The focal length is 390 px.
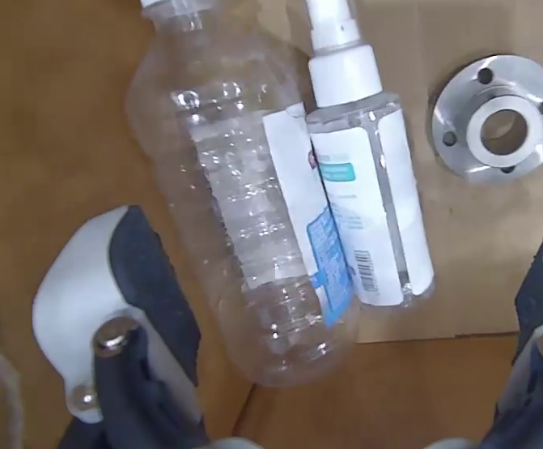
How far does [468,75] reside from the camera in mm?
159

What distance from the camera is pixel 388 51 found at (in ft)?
0.557

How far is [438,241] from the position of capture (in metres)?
0.202

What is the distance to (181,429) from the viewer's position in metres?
0.074

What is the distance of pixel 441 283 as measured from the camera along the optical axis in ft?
0.691

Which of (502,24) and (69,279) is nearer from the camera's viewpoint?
(69,279)

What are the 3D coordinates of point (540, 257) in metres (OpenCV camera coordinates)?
(0.077, 0.010, 0.099)

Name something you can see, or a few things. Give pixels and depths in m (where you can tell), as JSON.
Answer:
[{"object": "small spray bottle", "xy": [362, 171], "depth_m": 0.159}, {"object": "clear plastic water bottle", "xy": [231, 177]}, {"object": "round metal flange", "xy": [497, 128], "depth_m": 0.169}]

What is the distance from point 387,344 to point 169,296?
16.5 centimetres

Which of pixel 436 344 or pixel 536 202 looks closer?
pixel 536 202

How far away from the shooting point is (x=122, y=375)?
79mm

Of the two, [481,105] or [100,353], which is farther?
[481,105]

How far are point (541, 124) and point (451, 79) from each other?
0.046 metres

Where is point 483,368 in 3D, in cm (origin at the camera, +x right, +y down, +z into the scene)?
(11.5, 8.0, 19.4)

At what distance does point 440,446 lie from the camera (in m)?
0.058

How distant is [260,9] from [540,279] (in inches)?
6.25

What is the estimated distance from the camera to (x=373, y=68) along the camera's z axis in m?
0.154
